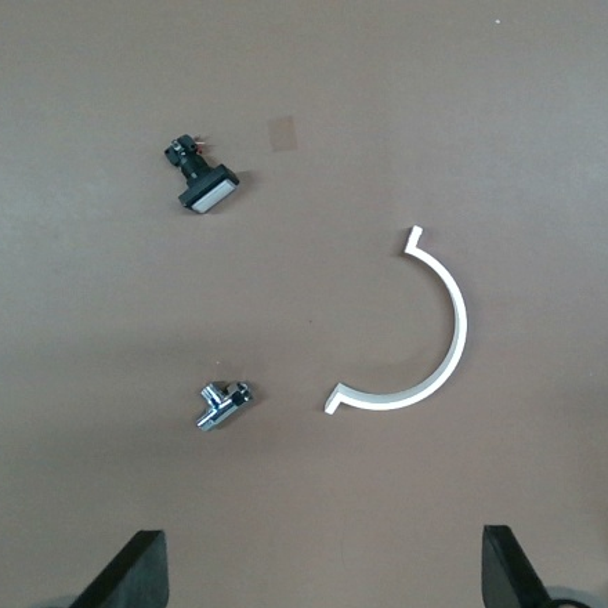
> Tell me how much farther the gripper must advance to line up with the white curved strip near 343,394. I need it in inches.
Something like 13.7 in.
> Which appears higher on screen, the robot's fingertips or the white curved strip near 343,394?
In the picture, the white curved strip near 343,394 appears higher than the robot's fingertips.
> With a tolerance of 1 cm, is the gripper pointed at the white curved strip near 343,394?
No.
